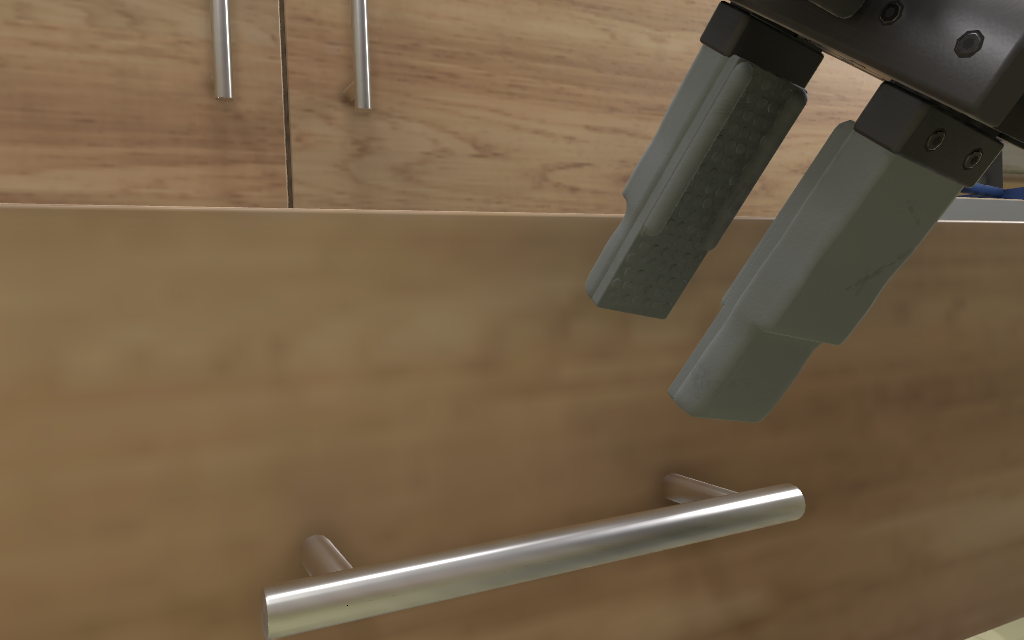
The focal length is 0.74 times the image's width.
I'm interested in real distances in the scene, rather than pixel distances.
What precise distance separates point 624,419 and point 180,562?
0.146 metres

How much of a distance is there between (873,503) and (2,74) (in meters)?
0.548

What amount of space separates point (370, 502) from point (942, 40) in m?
0.182

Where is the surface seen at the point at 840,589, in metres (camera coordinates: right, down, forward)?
(0.137, 0.112, 0.317)

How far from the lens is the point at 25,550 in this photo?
0.187 m

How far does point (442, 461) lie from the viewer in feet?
0.774

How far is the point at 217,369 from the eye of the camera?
206 millimetres

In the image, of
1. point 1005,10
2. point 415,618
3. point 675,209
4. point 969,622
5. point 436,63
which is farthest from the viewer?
point 436,63

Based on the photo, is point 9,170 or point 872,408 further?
point 9,170

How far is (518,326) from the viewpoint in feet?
0.811

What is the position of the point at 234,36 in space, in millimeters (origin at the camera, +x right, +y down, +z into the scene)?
(-196, -200, 536)

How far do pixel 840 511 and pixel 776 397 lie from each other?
0.156 m

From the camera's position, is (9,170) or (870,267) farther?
(9,170)

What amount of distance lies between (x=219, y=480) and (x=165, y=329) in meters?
0.043

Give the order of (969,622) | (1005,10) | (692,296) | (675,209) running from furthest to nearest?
(969,622), (692,296), (675,209), (1005,10)

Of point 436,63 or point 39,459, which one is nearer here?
point 39,459

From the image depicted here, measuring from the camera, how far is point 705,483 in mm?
259

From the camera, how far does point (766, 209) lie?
765 mm

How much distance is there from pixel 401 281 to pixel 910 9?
0.147 m

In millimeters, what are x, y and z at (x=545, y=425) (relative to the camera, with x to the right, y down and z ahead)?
(11, 35, 252)

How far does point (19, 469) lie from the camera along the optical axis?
0.186 meters

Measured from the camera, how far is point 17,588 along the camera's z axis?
0.186 meters

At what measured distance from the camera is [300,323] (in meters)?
0.216
